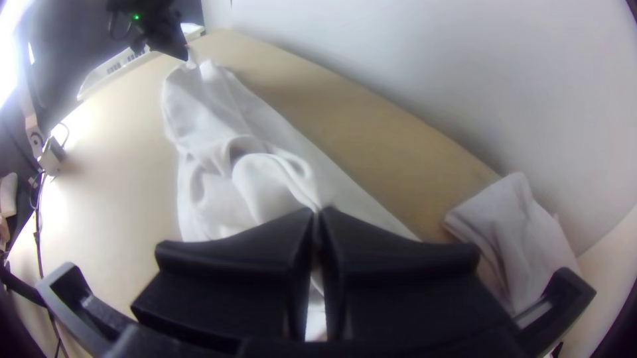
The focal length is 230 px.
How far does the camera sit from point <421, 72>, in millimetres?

508

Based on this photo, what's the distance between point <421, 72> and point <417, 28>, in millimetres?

115

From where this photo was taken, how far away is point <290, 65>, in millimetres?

496

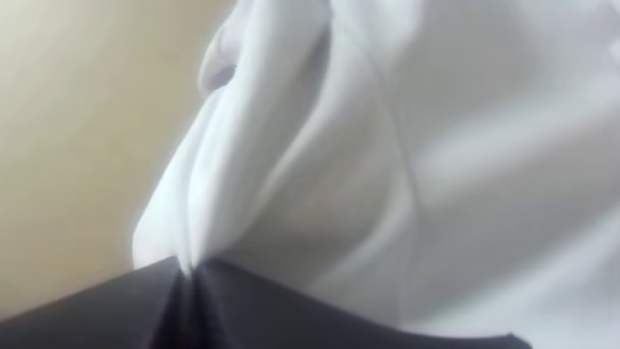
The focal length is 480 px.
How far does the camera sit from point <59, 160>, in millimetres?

189

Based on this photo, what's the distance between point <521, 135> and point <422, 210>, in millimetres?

59

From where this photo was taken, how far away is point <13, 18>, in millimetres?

211

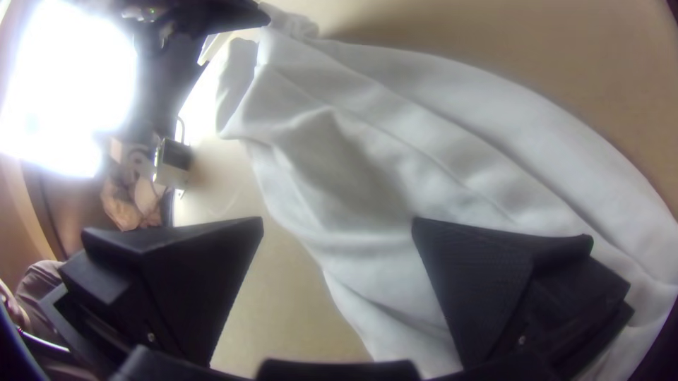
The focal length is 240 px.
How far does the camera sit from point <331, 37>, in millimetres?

221

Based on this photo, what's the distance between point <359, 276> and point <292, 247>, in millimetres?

72

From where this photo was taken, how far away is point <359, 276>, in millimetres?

123

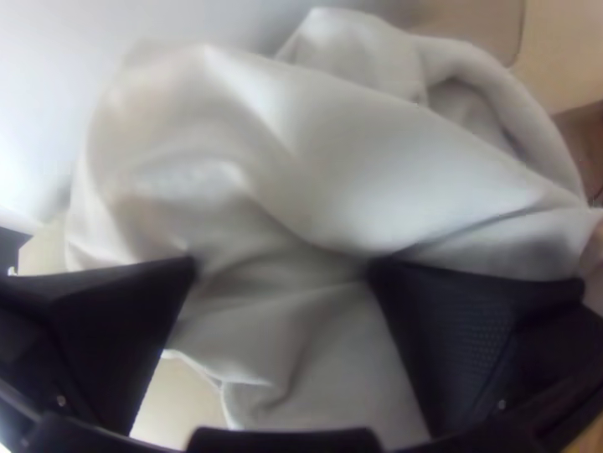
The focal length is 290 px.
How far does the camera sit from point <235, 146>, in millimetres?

98

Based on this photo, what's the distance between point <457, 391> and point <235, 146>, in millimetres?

104

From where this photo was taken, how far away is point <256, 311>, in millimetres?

101

